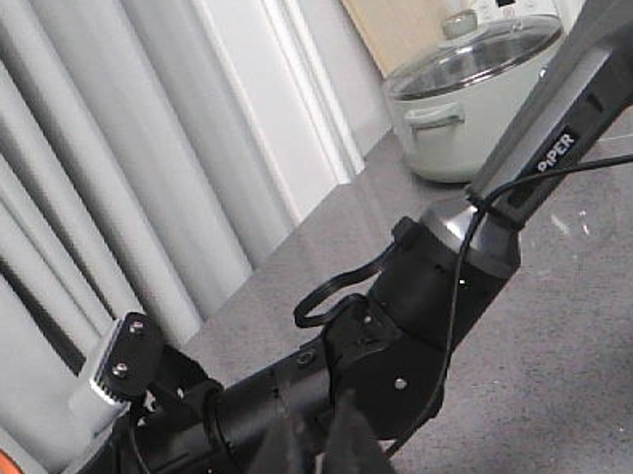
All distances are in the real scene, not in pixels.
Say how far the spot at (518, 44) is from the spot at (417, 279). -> That's roughly 668 mm.
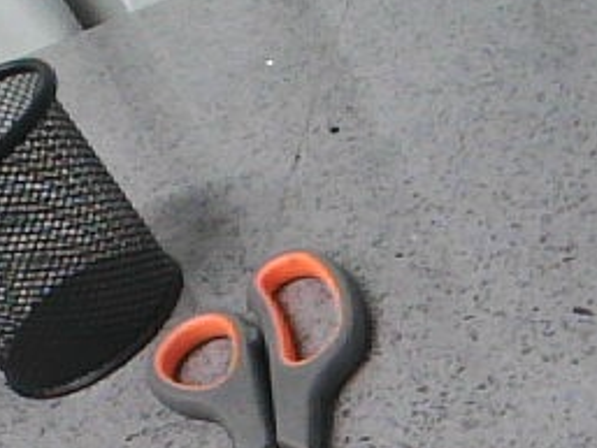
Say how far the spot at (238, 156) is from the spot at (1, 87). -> That's roughly 127 mm.
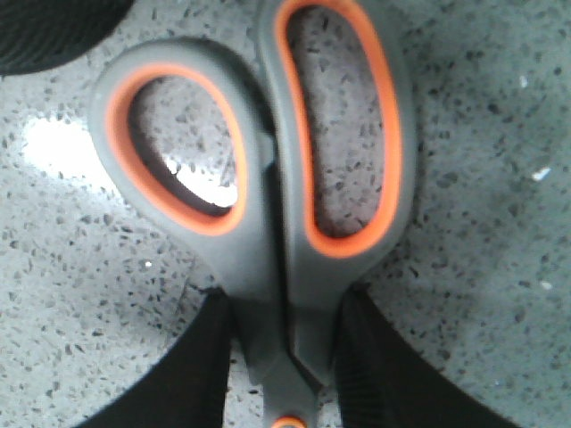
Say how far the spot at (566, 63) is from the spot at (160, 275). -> That's roughly 111 mm.
